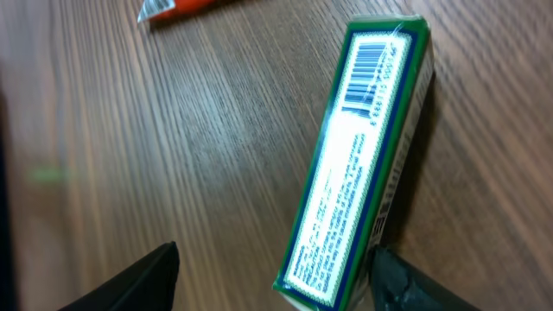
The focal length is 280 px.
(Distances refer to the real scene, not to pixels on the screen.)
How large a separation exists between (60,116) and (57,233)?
9.8cm

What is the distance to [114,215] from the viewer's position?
7.50 inches

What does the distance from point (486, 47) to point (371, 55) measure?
51 mm

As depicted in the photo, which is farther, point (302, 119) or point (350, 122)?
point (302, 119)

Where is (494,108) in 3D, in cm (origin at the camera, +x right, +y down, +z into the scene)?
(7.8, -1.6, 9.7)

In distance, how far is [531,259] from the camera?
9.0 centimetres

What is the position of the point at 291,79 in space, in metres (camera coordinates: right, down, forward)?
(0.009, -0.036, 0.136)

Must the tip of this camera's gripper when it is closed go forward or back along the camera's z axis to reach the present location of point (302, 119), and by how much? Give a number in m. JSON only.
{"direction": "forward", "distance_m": 0.037}

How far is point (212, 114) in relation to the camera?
0.158 metres

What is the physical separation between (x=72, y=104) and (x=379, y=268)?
25.8 centimetres

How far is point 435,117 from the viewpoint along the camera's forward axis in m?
0.106

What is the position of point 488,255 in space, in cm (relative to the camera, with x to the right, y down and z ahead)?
(7.3, 3.4, 9.5)

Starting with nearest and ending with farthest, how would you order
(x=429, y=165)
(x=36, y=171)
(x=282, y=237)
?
1. (x=429, y=165)
2. (x=282, y=237)
3. (x=36, y=171)

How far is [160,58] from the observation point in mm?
182

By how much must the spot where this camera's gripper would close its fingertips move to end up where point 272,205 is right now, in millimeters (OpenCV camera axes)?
(0, -11, 40)

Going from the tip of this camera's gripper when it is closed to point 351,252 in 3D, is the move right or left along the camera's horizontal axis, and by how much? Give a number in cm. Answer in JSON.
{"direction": "right", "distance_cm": 2.3}

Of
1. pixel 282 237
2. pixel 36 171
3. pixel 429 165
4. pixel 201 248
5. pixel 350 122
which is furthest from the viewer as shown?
pixel 36 171

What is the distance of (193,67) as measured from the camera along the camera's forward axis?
167mm

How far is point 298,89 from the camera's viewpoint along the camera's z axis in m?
0.134

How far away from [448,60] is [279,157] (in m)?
0.080

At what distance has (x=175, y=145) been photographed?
0.554 feet

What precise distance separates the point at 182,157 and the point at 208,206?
0.034 meters

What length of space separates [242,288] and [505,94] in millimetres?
137

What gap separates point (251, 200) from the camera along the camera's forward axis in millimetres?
141

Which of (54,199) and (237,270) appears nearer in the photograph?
(237,270)

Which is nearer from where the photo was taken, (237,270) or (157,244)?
(237,270)

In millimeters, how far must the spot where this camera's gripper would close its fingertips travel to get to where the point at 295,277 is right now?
10
